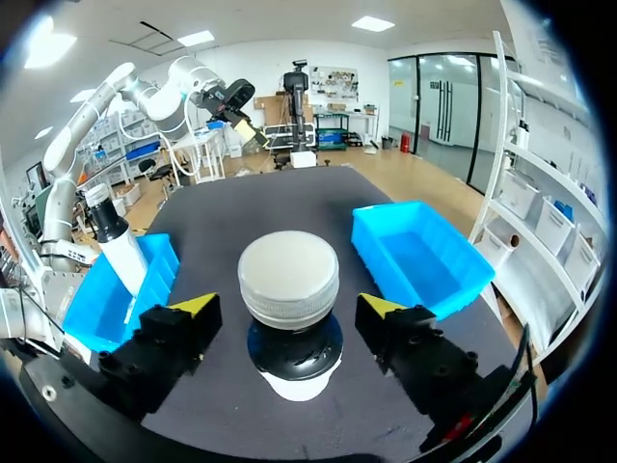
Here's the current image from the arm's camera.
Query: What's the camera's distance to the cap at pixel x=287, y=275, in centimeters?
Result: Estimated at 7.6 cm.
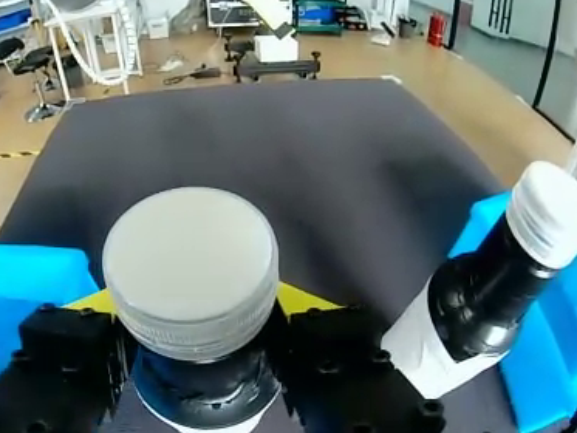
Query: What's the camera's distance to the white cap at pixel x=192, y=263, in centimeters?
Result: Estimated at 7.1 cm.
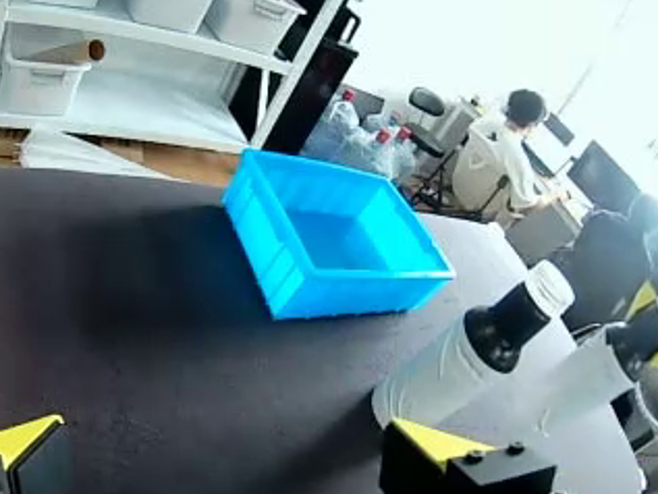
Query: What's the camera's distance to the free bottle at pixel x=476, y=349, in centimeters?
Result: Estimated at 32.3 cm.
